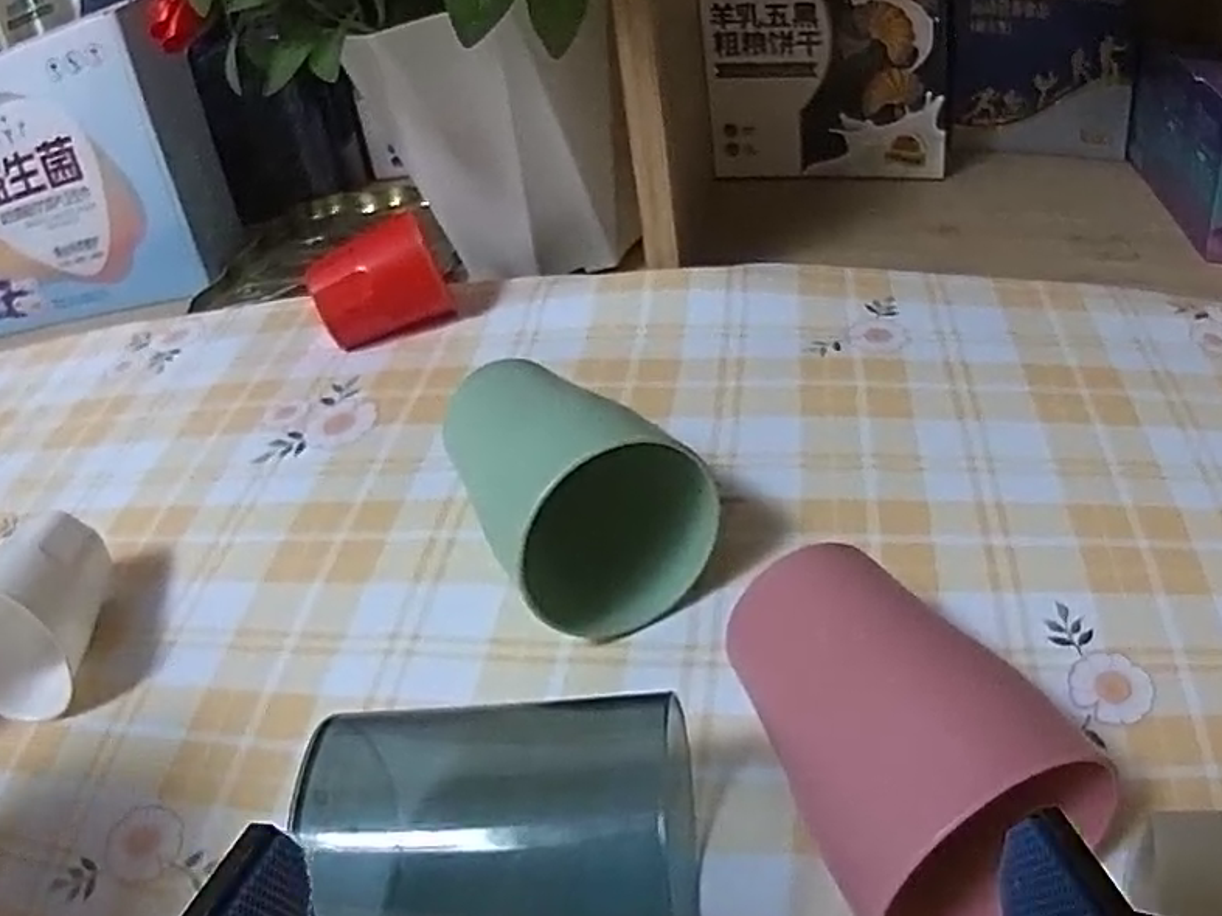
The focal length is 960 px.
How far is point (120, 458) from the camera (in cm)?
43.9
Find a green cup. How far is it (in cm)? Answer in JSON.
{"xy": [597, 511], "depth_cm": 33.9}
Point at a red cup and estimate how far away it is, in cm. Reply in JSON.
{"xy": [381, 286], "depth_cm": 45.5}
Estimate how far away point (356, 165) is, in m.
0.729
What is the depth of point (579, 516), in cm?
34.0
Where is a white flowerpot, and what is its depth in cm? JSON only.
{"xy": [502, 132], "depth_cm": 46.0}
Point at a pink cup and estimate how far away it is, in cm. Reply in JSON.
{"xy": [915, 749], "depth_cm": 19.6}
